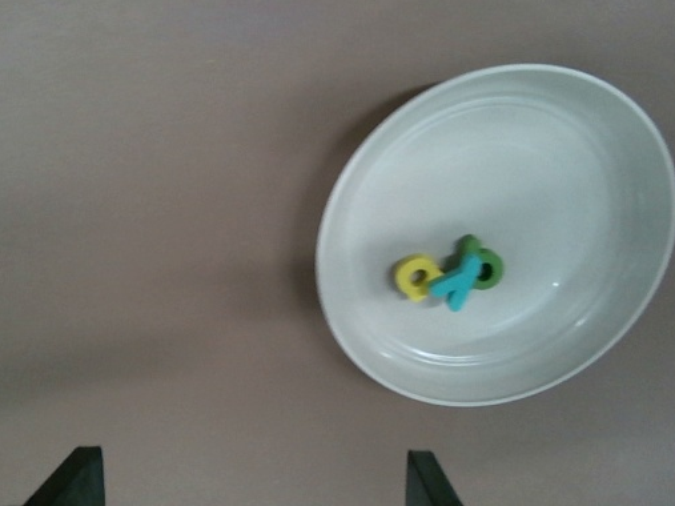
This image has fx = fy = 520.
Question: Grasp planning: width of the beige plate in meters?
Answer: 0.198 m

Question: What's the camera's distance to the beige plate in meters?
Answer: 0.265 m

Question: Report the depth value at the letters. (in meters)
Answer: 0.291 m

